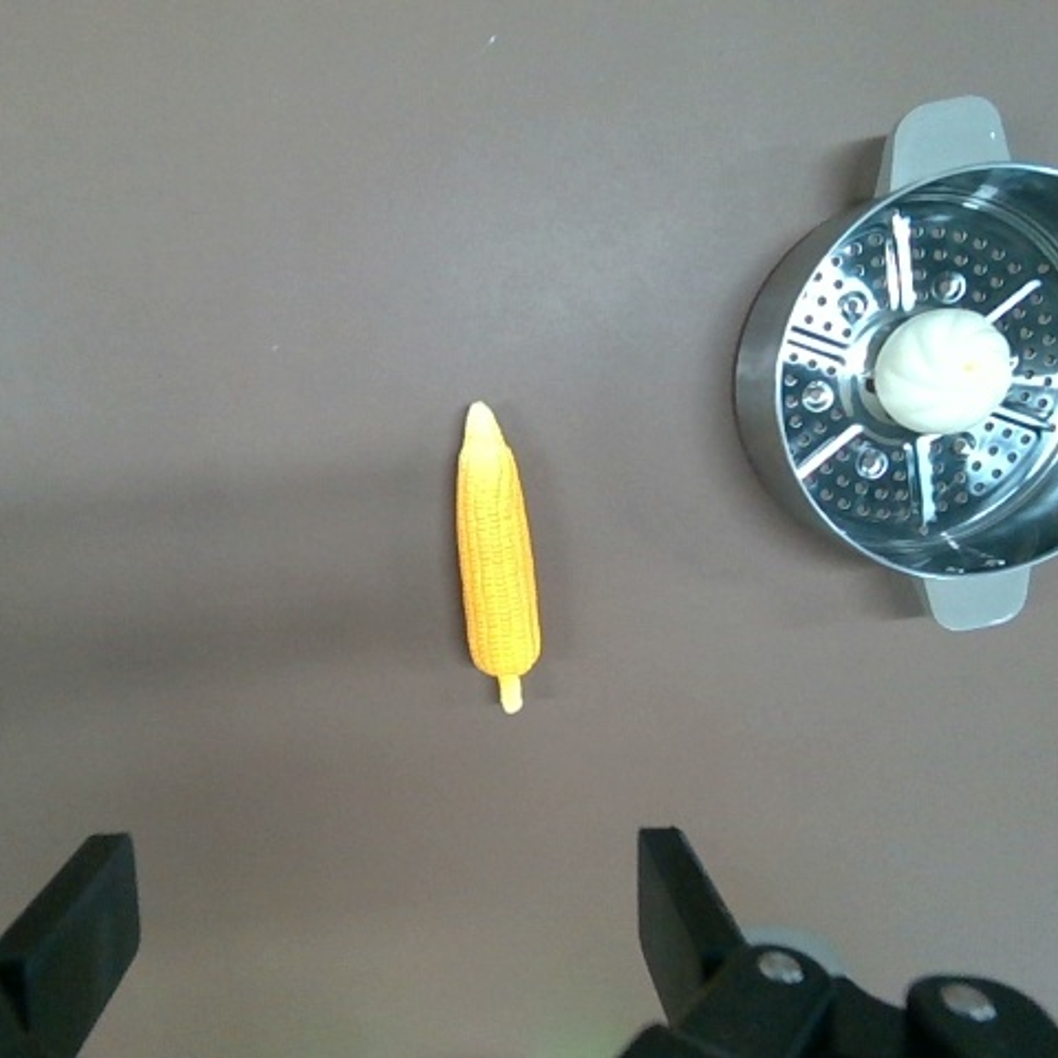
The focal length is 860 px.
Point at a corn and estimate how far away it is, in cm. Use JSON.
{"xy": [492, 523], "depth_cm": 55.2}
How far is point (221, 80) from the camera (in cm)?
53.4
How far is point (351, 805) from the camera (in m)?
0.631
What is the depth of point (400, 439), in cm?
57.8
